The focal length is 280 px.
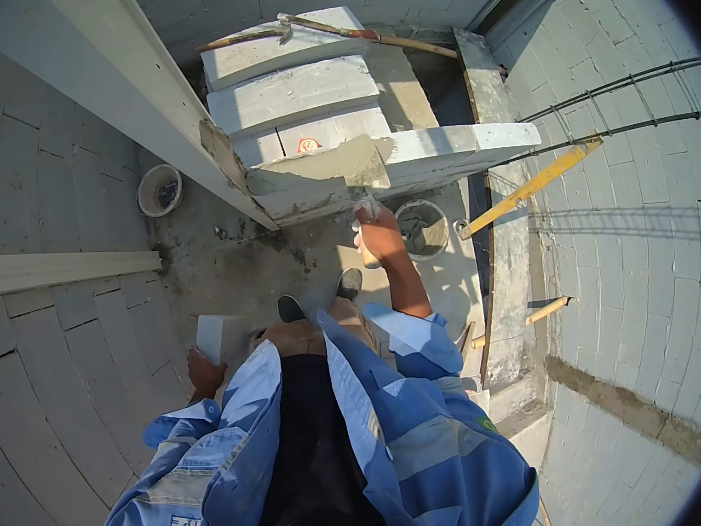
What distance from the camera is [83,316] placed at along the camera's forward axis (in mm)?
577

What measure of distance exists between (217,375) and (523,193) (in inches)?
47.23

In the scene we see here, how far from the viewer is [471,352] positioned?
5.002ft

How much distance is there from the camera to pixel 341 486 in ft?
0.62

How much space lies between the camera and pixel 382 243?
1.510ft

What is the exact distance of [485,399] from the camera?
4.956 ft

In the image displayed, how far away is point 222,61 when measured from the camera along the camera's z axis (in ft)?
2.30

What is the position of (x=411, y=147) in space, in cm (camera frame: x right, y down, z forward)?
(14.8, -27.1, 62.0)

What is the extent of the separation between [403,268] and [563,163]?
0.79m

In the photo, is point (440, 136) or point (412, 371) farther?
point (440, 136)

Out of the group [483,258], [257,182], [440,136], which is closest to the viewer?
[257,182]

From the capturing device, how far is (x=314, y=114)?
0.89 m

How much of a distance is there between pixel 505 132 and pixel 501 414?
2.17m

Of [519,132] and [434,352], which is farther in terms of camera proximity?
[519,132]

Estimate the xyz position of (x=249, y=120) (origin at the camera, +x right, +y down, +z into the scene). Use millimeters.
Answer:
(-327, -483, 820)

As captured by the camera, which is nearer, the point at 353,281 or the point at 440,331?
the point at 440,331

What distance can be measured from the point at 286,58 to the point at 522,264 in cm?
158.0

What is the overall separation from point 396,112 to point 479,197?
154.9 centimetres

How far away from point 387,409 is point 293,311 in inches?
43.23

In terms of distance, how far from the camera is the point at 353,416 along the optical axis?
275mm

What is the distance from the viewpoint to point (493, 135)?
0.66m

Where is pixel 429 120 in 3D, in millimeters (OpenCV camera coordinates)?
(466, -804, 1413)

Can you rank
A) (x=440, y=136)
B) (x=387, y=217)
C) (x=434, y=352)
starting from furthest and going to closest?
(x=440, y=136) > (x=387, y=217) > (x=434, y=352)
